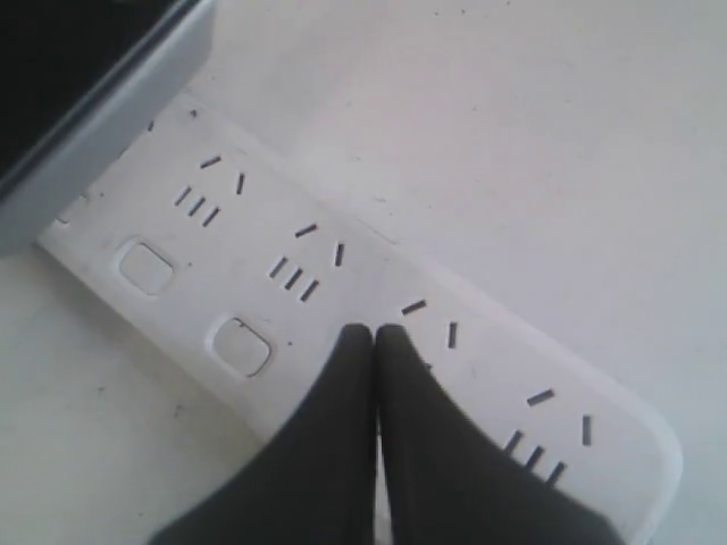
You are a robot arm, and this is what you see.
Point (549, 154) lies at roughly 19.9 centimeters from the camera.
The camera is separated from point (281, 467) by 7.5 centimeters.
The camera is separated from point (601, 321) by 17.9 centimeters.
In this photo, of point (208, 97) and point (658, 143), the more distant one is point (208, 97).
